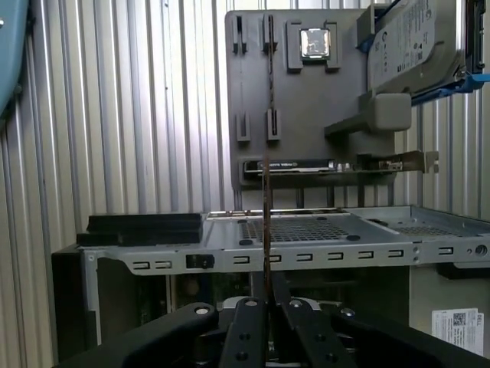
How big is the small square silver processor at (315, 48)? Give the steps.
True span: about 3.6 cm
Opposite edges: (315, 28), (315, 60)
Apparent span = 60 - 28 = 32 px
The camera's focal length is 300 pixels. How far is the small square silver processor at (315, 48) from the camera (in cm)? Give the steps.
Distance from the camera = focal length * true span / apparent span = 300 * 3.6 / 32 = 33.8 cm
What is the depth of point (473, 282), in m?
0.23
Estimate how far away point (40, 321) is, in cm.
37.4
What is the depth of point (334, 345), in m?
0.09
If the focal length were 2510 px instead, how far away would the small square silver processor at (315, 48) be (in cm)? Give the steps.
Distance from the camera = focal length * true span / apparent span = 2510 * 3.6 / 32 = 282.4 cm
